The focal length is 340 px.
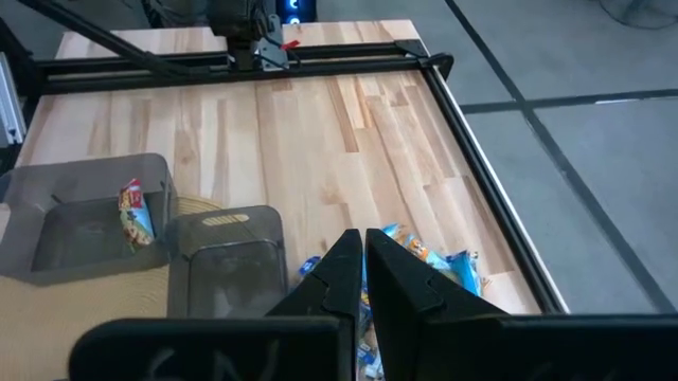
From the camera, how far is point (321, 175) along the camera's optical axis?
0.566m

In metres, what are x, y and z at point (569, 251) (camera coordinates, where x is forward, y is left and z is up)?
(1.500, -1.020, -0.277)

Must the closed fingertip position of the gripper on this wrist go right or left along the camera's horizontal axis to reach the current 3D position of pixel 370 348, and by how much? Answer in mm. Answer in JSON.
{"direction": "right", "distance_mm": 29}

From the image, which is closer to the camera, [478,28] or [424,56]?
[424,56]

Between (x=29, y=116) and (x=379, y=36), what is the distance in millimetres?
686

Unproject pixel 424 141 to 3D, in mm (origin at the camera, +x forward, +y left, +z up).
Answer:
(627, -159, 85)

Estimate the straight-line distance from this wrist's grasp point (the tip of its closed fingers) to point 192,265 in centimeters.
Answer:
41.8

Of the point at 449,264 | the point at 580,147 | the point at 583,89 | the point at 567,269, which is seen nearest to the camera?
the point at 449,264

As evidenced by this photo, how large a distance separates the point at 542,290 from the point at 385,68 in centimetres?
49.8

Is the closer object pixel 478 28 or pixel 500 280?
pixel 500 280

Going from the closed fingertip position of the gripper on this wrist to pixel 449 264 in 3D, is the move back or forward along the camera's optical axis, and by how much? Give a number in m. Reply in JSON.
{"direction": "forward", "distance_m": 0.355}

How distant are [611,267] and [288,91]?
1.602 meters

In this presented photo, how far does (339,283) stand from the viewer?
7.0cm

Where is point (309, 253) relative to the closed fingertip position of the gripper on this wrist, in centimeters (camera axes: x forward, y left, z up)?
(38.2, 4.9, -7.4)

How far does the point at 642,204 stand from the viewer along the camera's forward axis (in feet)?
5.519

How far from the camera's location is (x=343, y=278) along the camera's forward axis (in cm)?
7.2

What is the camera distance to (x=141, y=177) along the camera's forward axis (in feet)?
1.588

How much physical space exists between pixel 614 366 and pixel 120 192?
0.566 metres

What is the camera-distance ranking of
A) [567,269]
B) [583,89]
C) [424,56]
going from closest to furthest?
[424,56]
[567,269]
[583,89]

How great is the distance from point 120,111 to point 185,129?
12.6 centimetres

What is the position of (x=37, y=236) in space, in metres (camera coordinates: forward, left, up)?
(0.463, 0.405, -0.066)

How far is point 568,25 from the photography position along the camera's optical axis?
2.552 meters

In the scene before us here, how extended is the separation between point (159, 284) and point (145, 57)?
0.395 meters

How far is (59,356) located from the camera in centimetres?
39.2

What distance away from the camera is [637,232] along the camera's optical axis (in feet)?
5.209

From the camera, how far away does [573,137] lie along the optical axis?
1902 millimetres
